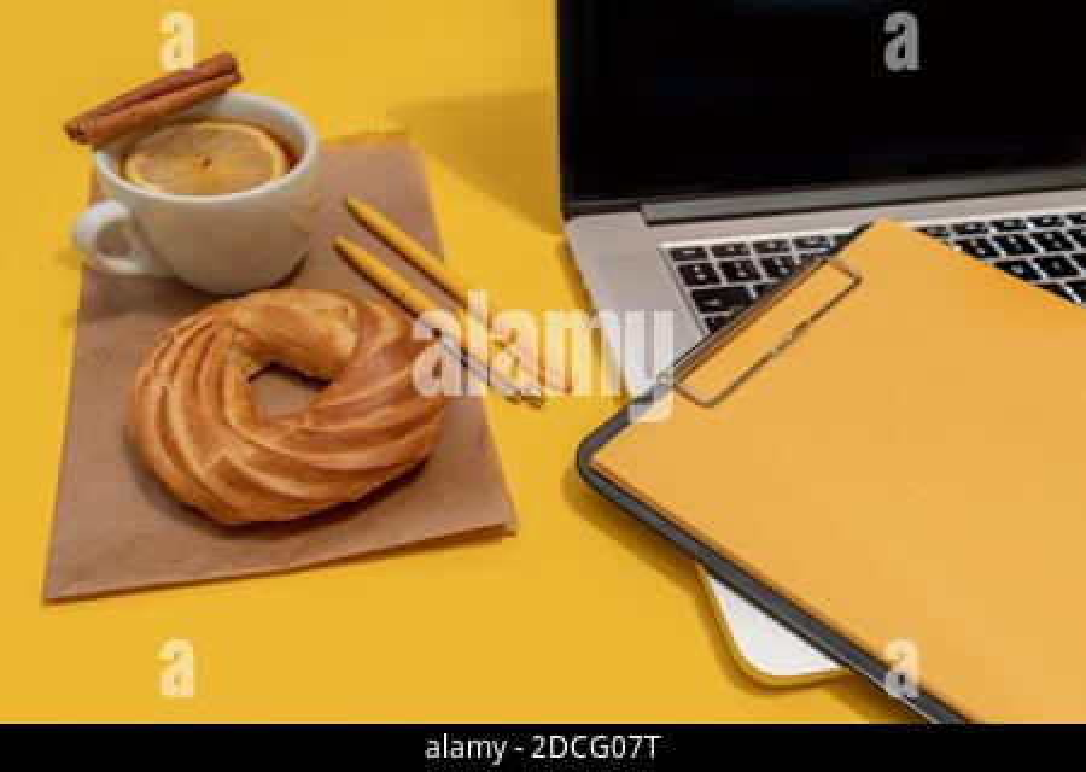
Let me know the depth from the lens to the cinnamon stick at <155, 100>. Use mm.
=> About 687mm.
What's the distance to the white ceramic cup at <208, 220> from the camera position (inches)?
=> About 25.9in.
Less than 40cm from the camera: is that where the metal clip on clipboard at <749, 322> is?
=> Nope.
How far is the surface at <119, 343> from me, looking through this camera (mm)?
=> About 677mm.
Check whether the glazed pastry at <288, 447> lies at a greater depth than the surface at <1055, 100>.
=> Nope.
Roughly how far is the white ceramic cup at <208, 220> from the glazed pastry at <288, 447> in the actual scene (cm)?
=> About 11.6cm.
